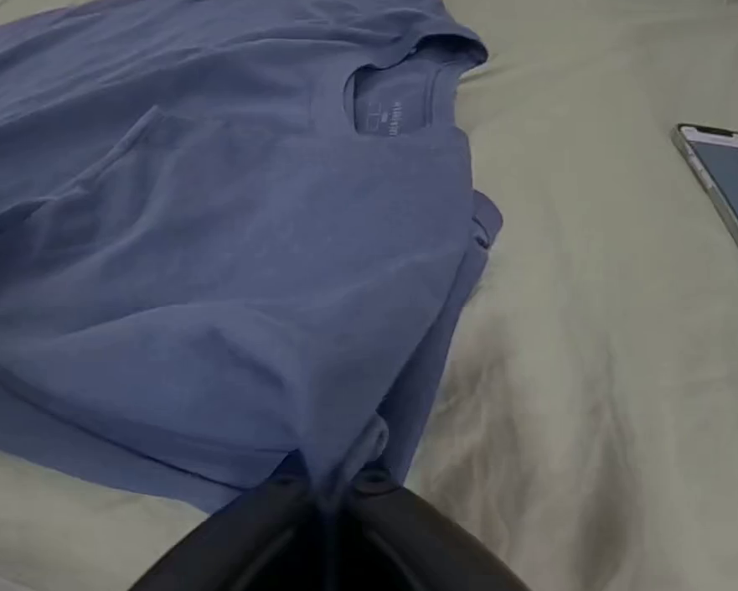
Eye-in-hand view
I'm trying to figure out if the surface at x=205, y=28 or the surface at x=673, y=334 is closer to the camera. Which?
surface at x=673, y=334
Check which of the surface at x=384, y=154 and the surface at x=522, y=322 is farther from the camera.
surface at x=384, y=154
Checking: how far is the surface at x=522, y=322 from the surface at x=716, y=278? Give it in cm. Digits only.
10.6
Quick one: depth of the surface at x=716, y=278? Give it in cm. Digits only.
18.3
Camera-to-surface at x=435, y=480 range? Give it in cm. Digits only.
13.7
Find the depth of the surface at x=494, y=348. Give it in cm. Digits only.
16.3
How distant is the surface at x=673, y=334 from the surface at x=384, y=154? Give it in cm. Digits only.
14.7
